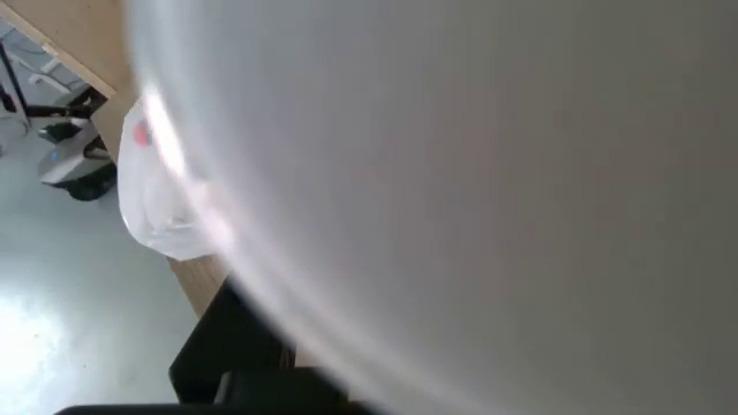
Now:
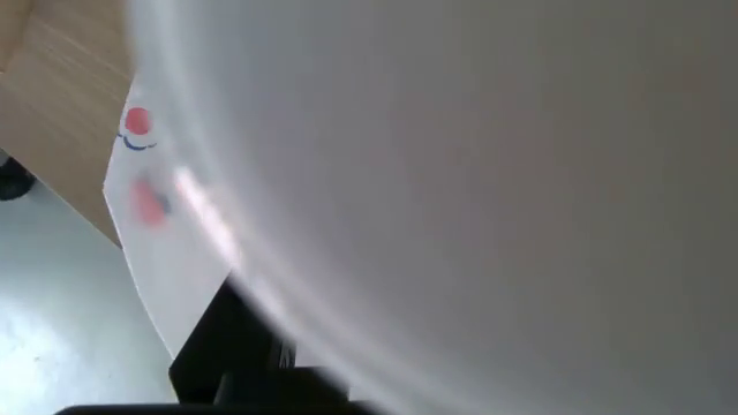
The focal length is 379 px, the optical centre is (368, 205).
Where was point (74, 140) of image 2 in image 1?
hidden
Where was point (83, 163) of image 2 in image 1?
hidden
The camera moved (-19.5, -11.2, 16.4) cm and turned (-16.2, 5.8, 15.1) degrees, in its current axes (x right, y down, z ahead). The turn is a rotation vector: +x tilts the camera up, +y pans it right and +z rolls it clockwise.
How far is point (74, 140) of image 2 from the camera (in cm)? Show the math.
In image 1: hidden, so can't triangulate
Depth: about 33.3 cm
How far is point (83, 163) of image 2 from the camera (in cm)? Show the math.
In image 1: hidden, so can't triangulate
Depth: about 32.4 cm
